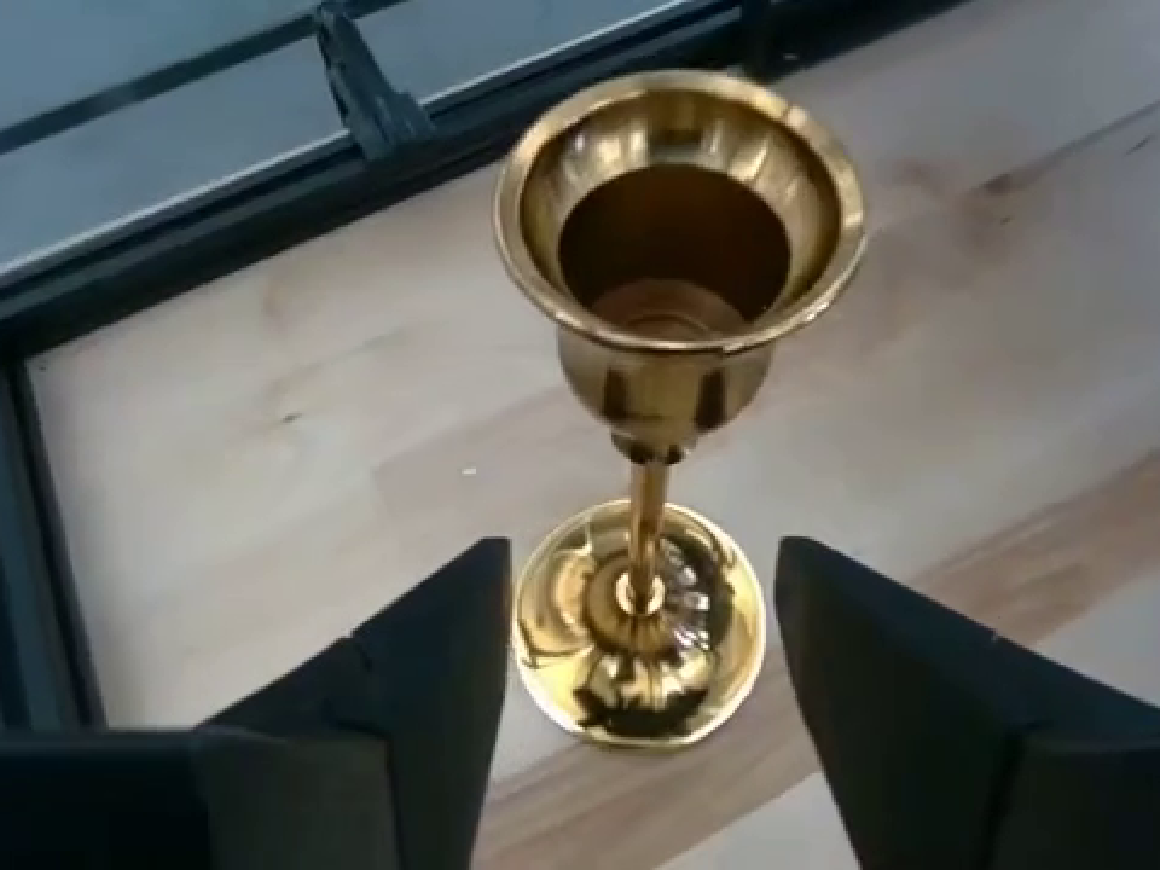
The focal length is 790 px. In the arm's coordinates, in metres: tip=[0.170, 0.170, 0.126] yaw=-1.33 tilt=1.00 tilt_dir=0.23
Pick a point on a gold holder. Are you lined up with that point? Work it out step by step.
Gold holder: at (677, 184)
Spot straight below the gripper: (651, 580)
Gap right in the image ≈ -0.001 m
Gap up in the image ≈ 0.022 m
Image right, in the arm's axes = (cos(yaw), sin(yaw)) = (cos(-1.33), sin(-1.33)) = (0.238, -0.971)
Image up, in the arm's axes = (-sin(yaw), cos(yaw)) = (0.971, 0.238)
Move = gap right × image right + gap up × image up = -0.001 × (0.238, -0.971) + 0.022 × (0.971, 0.238) = (0.021, 0.006) m
New position = tip + move = (0.170, 0.170) + (0.021, 0.006) = (0.191, 0.176) m
Length of the move = √(0.021² + 0.006²) = 0.022 m
Lined up (within 0.02 m)? 0.022 ≥ 0.02, so no
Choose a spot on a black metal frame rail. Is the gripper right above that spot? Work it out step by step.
Black metal frame rail: at (409, 146)
Spot straight below the gripper: (651, 580)
Gap right in the image ≈ -0.072 m
Gap up in the image ≈ 0.206 m
Image right, in the arm's axes = (cos(yaw), sin(yaw)) = (cos(-1.33), sin(-1.33)) = (0.238, -0.971)
Image up, in the arm's axes = (-sin(yaw), cos(yaw)) = (0.971, 0.238)
Move = gap right × image right + gap up × image up = -0.072 × (0.238, -0.971) + 0.206 × (0.971, 0.238) = (0.183, 0.119) m
New position = tip + move = (0.170, 0.170) + (0.183, 0.119) = (0.353, 0.289) m
Length of the move = √(0.183² + 0.119²) = 0.218 m
Lined up (within 0.02 m)? 0.218 ≥ 0.02, so no
